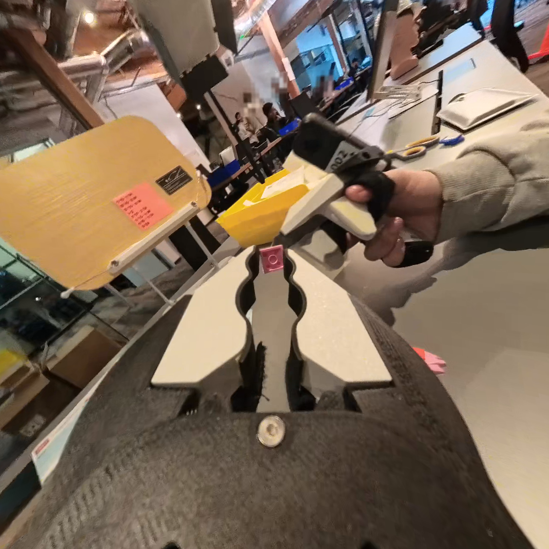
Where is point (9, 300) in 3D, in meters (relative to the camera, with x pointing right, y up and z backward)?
(-5.416, -0.528, -4.699)

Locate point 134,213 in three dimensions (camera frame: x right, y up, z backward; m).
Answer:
(-0.273, 0.119, -0.450)

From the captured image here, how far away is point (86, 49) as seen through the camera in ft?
10.79

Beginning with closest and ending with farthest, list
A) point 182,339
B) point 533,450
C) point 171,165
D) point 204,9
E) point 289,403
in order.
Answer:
point 182,339 < point 533,450 < point 289,403 < point 171,165 < point 204,9

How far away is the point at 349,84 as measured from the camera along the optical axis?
481.5 centimetres

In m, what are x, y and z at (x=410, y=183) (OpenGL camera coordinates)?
(0.126, 0.084, -0.213)

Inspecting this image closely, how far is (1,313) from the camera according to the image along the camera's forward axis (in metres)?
4.71

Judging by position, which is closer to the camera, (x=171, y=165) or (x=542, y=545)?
(x=542, y=545)

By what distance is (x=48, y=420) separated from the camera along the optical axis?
2.14 m

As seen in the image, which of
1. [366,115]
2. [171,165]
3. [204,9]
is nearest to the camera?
[171,165]

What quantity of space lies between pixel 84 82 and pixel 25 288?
4410 millimetres

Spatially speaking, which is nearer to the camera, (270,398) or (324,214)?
(324,214)

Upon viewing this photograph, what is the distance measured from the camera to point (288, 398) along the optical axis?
22.0cm

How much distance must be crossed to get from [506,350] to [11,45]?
12.343 ft

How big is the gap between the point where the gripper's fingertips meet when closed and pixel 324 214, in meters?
0.06

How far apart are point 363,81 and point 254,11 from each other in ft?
8.48

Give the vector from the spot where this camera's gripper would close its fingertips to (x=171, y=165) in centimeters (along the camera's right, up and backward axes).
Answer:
(-22.5, 22.3, -35.2)

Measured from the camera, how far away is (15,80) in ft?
7.10

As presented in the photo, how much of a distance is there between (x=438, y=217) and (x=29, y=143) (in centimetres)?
457.7

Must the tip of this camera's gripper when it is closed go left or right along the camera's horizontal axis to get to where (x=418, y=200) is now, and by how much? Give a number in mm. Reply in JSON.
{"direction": "right", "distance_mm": 137}

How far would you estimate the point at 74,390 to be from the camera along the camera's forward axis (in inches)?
88.75

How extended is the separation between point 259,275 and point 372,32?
5.84 meters

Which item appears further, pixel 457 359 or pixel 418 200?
pixel 418 200

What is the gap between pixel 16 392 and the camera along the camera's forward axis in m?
2.07

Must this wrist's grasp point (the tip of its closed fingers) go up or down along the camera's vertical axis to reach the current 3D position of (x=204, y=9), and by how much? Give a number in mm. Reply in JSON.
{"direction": "up", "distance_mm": 744}

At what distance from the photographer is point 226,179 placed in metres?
2.25

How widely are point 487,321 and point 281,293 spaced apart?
0.24m
